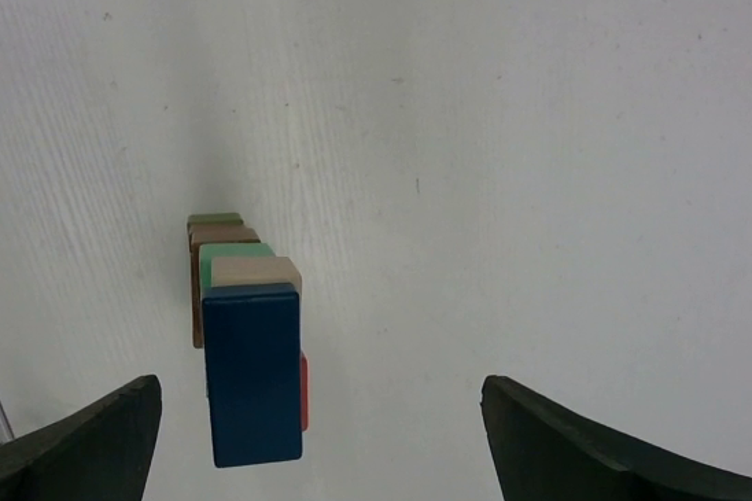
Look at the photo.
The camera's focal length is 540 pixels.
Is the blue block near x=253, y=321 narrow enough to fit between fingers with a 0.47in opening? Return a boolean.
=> False
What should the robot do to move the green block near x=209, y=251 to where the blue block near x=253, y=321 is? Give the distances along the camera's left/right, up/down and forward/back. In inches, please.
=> Right 1.0in, down 1.0in, back 1.9in
